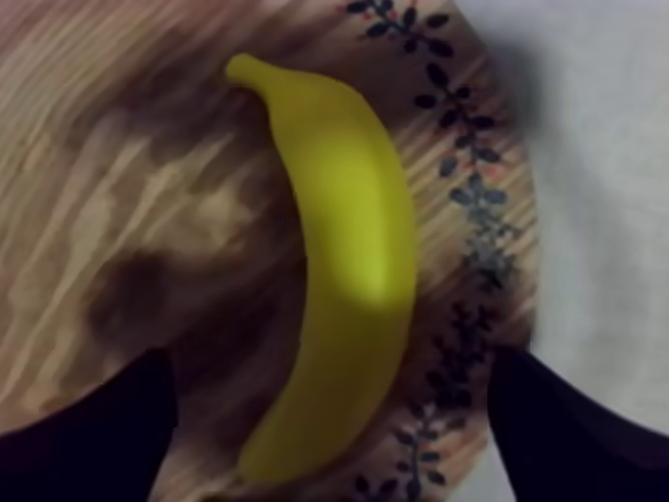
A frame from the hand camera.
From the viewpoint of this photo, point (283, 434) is 6.2 inches away.
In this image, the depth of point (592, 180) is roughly 6.9 inches.
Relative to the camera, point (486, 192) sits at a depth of 6.5 inches.
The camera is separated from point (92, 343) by 7.2 inches.
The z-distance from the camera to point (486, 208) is 6.6 inches.
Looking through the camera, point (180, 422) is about 7.3 inches away.
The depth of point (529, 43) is 6.7 inches.
